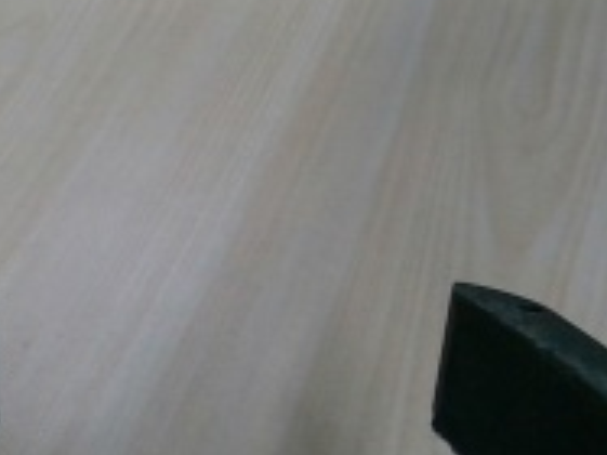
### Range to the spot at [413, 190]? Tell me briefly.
203 mm from the camera.

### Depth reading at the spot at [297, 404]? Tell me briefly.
Maybe 159 mm.

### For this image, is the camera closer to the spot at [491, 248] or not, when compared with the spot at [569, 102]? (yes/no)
Yes.

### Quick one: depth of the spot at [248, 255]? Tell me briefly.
Roughly 183 mm.

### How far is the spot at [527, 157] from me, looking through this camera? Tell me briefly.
Looks like 215 mm.

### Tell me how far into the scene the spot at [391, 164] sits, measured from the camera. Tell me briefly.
Its depth is about 208 mm.

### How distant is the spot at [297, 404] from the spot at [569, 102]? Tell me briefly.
It's about 131 mm.

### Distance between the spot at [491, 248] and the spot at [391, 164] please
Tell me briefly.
Roughly 36 mm.

